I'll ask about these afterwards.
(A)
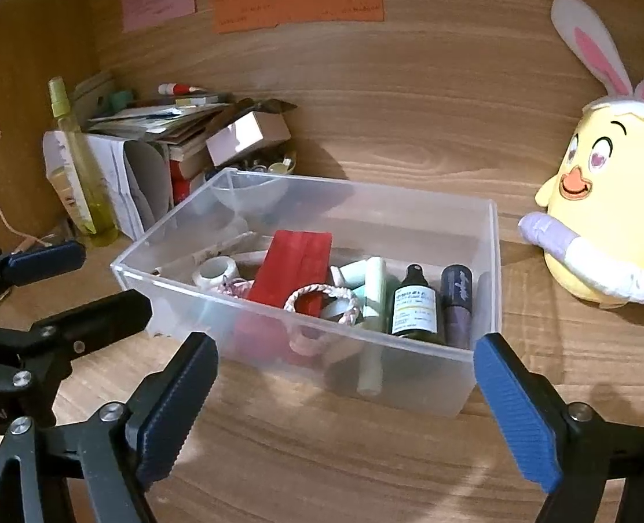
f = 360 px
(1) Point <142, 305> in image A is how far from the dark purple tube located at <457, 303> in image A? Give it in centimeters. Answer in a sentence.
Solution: That's roughly 20.7 cm.
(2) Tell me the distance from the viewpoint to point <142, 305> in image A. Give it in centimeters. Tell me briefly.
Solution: Approximately 13.6 cm.
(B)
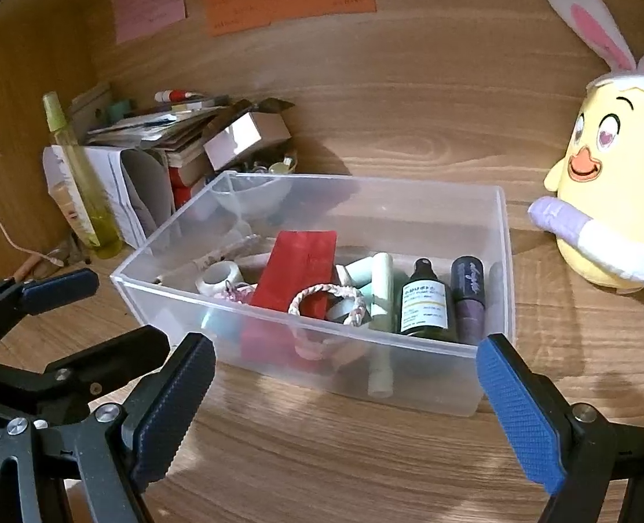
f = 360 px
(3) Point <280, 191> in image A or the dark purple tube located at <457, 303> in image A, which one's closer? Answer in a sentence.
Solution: The dark purple tube located at <457, 303> in image A is closest.
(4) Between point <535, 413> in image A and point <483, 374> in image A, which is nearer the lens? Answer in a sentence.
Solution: Point <535, 413> in image A is the nearer one.
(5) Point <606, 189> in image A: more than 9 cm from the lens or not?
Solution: yep
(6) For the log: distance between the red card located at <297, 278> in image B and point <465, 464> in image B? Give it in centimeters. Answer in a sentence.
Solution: They're about 17.7 cm apart.
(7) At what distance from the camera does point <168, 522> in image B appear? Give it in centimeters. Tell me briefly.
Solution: 15.8 cm, roughly.
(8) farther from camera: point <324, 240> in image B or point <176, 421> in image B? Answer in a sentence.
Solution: Point <324, 240> in image B is the farther one.
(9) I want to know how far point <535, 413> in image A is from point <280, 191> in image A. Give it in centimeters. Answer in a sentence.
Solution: They're about 29.8 cm apart.
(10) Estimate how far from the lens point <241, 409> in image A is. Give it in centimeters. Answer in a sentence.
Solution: I'd estimate 22.5 cm.
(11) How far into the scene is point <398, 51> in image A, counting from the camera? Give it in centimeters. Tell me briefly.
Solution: 31.5 cm from the camera.
